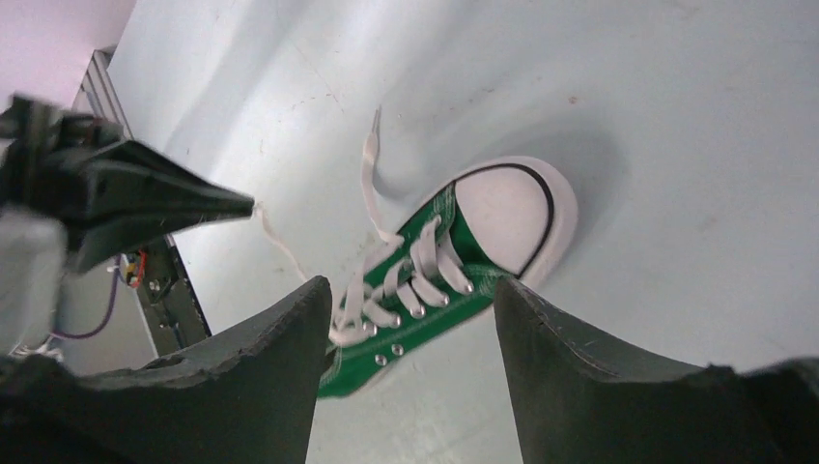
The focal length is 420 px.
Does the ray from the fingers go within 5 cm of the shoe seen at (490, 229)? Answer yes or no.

no

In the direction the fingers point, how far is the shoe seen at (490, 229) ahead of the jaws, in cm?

~8.1 cm

